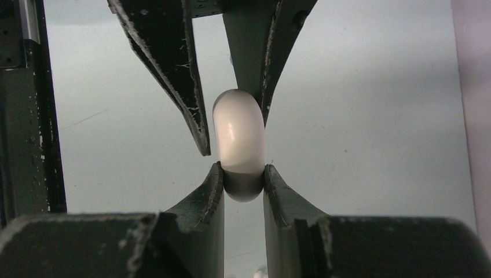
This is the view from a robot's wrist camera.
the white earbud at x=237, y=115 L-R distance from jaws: left by 4 millimetres
